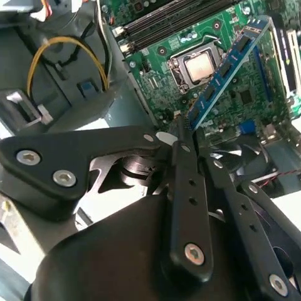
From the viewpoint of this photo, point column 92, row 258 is 0.061 meters away.
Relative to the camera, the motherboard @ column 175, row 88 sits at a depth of 0.346 meters.
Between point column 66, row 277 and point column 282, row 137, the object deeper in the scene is point column 282, row 137.
